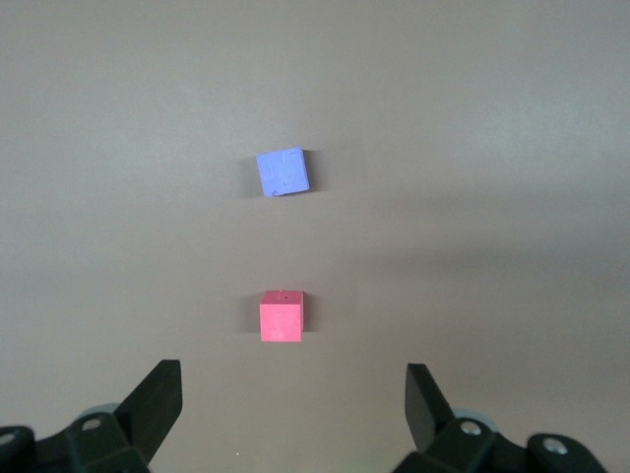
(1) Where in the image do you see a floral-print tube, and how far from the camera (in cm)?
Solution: Not in view
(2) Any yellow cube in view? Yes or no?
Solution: No
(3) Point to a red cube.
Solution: [283, 316]
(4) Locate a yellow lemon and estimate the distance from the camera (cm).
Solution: Yellow lemon not found
